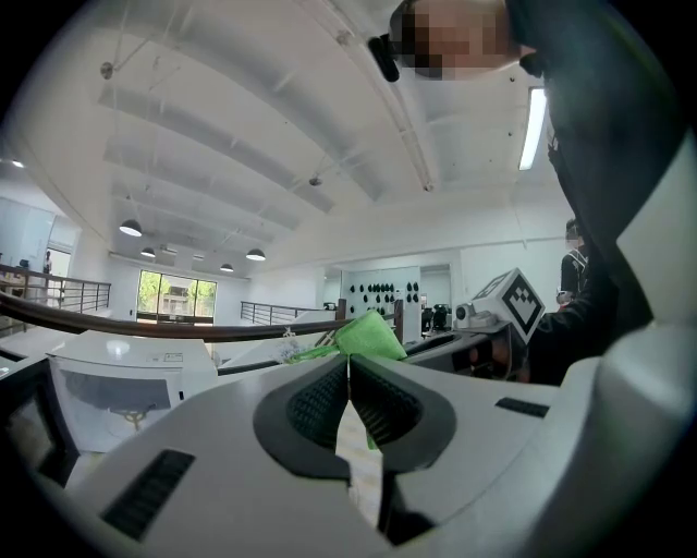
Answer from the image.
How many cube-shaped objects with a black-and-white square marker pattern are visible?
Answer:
One
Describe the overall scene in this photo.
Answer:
A wide-angle view from a gripper looks across a bright, white-walled room with a high ceiling, hanging lamps and dark railings. A person in dark clothing leans in close on the right, and white equipment sits nearby. A window in the distance shows greenery outside.
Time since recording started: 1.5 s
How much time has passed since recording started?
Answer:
1.5 seconds have passed since recording started.
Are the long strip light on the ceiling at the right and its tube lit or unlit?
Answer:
Lit
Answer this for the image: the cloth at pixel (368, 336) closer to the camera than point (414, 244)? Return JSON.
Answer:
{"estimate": true}
